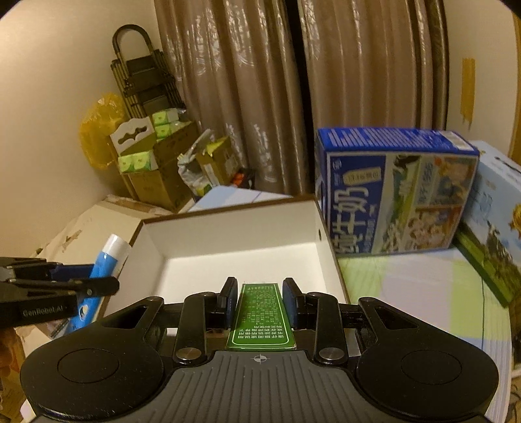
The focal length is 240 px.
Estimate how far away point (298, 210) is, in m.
0.433
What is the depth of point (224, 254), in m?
0.502
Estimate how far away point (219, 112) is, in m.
1.609
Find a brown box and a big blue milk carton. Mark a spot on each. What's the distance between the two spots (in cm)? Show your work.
Brown box: pixel (218, 160), depth ≈ 109.2 cm
Big blue milk carton: pixel (391, 190), depth ≈ 33.6 cm
Offset across the image ≈ 46.7 cm
Depth offset = 109.2 - 33.6 = 75.6 cm
Distance = √(offset across the image² + depth offset²) = √(46.7² + 75.6²) = 88.9 cm
